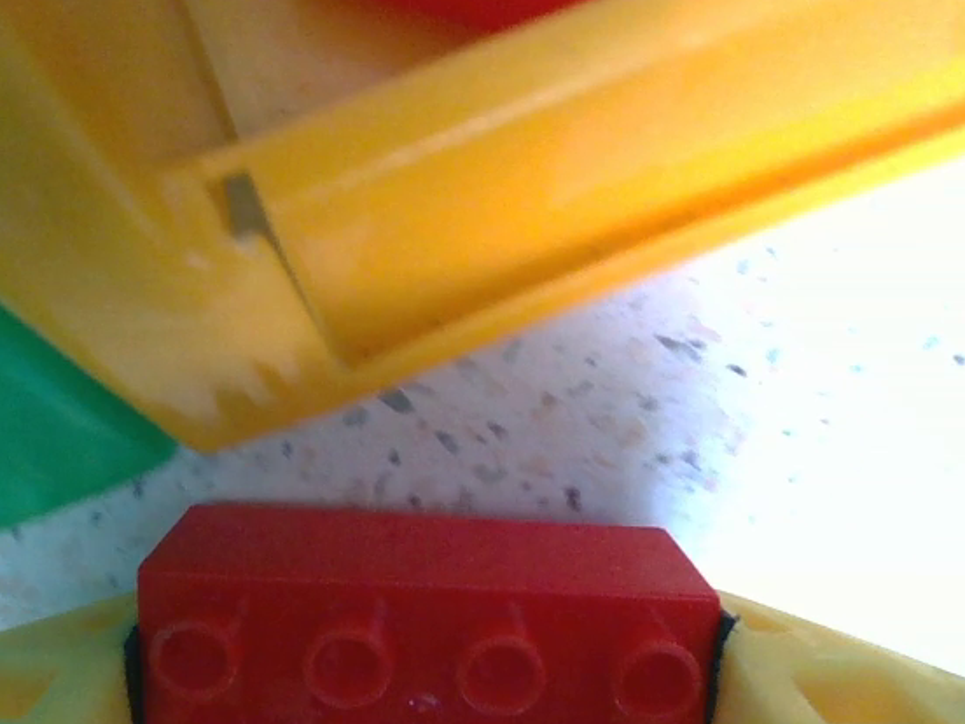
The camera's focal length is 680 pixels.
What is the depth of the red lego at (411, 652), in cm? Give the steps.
True size ≈ 6.1 cm
Endpoints: (144, 652), (712, 652)
Size in pixels = 712 - 144 = 568 px
Depth = focal length · true size / size in pixels = 680 · 6.1 / 568 = 7.3 cm
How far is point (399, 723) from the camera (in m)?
0.069
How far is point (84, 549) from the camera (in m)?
0.094
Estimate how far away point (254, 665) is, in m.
0.069
